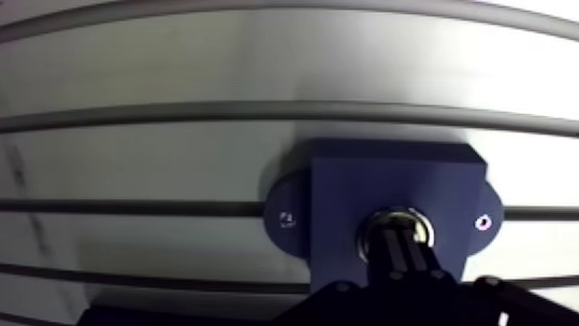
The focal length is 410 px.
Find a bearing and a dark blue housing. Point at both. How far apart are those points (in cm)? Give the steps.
Bearing: pixel (417, 223), depth: about 17.5 cm
Dark blue housing: pixel (392, 183), depth: about 17.1 cm
Offset across the image: about 2.0 cm
Depth offset = 17.5 - 17.1 = 0.4 cm
Straight-line distance = sqrt(offset across the image^2 + depth offset^2) = sqrt(2.0^2 + 0.4^2) = 2.0 cm
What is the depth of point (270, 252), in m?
0.214
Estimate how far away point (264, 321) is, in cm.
23.7
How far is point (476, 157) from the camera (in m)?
0.172
